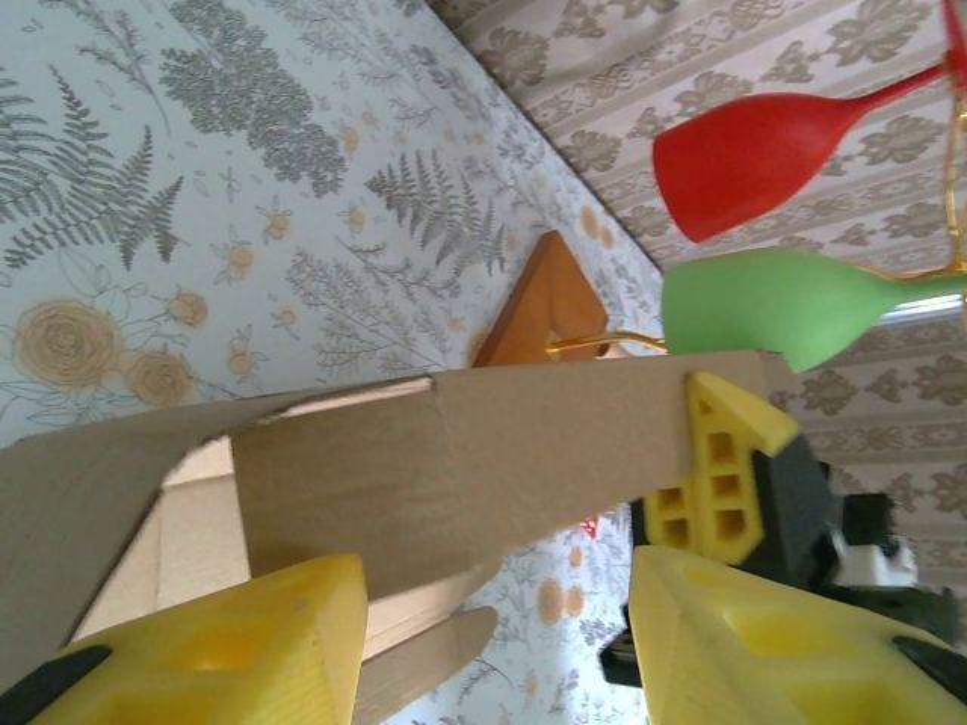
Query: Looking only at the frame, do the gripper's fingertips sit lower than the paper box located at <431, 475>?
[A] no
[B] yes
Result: B
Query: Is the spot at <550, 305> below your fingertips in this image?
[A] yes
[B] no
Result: B
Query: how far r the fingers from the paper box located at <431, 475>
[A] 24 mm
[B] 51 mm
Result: A
